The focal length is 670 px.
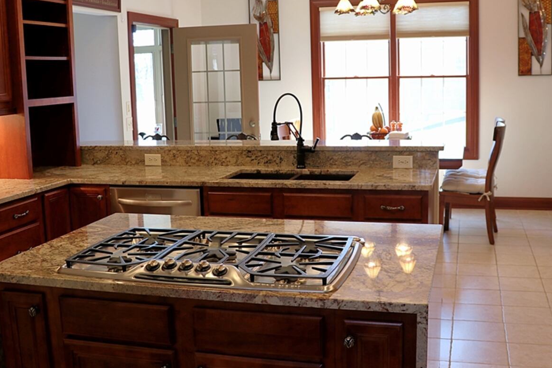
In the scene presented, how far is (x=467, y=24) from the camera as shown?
7.13 m

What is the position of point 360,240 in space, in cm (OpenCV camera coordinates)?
(30, 20, 235)

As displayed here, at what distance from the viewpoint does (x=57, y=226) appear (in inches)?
160

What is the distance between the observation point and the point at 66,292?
2116 mm

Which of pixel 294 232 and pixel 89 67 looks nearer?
pixel 294 232

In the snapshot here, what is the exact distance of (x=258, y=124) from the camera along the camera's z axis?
22.4 feet

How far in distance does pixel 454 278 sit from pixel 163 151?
2270mm

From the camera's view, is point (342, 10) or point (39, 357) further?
point (342, 10)

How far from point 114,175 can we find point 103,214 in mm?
277

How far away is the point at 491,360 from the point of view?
137 inches

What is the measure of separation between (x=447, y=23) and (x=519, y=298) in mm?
3733

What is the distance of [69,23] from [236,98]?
261 cm

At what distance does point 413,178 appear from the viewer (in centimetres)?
387

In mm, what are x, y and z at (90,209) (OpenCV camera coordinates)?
(-1165, 160, 4154)

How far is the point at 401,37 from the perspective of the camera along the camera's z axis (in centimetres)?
727

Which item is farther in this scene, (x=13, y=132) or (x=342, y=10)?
(x=342, y=10)

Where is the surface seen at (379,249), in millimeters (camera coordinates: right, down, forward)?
(358, 228, 2320)

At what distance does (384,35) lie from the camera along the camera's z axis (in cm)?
733

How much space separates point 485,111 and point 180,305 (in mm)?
5935

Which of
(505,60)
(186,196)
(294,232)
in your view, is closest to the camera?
(294,232)

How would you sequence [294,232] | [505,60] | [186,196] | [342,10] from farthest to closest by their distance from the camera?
[505,60]
[342,10]
[186,196]
[294,232]

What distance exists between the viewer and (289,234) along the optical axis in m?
2.40

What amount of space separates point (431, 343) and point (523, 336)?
6.38ft
